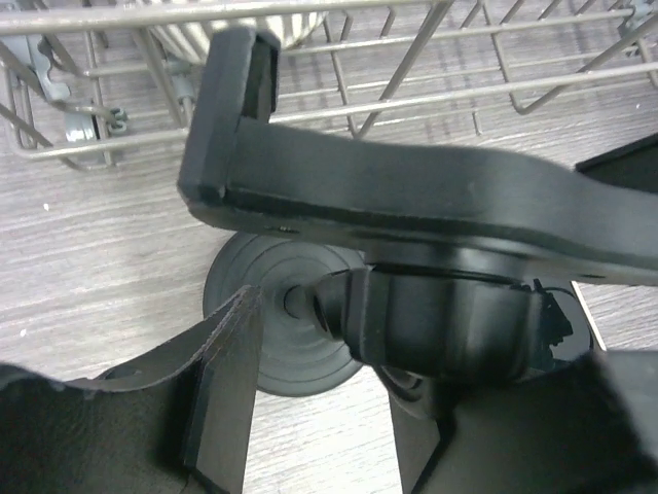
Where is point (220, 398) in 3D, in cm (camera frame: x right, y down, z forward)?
(-2.4, 3.3, 8.8)

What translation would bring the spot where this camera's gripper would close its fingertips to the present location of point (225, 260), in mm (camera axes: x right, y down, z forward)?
(-58, -11, 88)

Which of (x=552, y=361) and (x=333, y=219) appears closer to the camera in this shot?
(x=333, y=219)

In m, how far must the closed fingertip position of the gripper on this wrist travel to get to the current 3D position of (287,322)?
0.09

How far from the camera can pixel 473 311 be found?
59 mm

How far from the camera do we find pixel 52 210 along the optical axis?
234mm

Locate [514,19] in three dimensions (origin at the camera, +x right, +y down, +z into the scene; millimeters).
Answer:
(142, -177, 307)

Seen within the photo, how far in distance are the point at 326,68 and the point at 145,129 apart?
125 millimetres

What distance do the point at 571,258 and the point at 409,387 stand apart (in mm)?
36

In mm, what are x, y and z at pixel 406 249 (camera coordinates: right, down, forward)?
(12, 0, 62)

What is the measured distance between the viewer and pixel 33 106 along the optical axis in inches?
9.41

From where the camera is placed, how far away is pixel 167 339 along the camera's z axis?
237mm

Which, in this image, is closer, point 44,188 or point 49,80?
point 49,80

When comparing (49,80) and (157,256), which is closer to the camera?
(49,80)

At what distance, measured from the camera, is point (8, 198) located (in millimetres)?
231

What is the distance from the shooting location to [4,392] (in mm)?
34

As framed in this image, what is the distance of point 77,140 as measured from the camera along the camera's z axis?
209 millimetres

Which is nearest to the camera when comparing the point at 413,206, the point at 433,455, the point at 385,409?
the point at 413,206

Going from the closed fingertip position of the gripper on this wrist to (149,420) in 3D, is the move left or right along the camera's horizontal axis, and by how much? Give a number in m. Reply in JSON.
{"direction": "left", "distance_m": 0.021}

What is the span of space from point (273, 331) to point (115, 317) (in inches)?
3.64

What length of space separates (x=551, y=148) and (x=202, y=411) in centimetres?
31.4

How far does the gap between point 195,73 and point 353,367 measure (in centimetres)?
20.8

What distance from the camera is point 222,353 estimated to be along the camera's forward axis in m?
0.09

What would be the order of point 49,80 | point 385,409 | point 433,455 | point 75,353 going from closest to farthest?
point 433,455
point 49,80
point 75,353
point 385,409

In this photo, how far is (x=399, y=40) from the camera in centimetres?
26.1

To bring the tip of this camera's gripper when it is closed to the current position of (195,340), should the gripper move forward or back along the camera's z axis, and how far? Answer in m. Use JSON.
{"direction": "back", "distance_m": 0.056}

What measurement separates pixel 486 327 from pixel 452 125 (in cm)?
25.8
